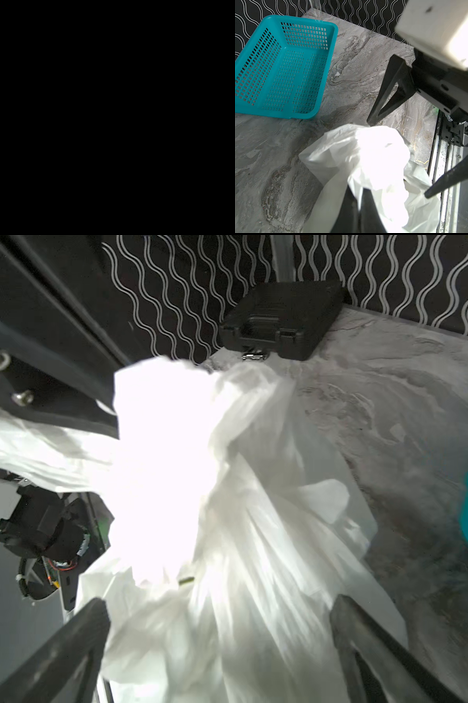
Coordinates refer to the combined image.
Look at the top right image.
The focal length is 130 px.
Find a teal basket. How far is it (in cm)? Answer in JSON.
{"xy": [277, 66], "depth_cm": 49.4}
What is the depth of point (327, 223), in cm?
9.9
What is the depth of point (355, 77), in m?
0.503
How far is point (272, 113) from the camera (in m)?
0.312
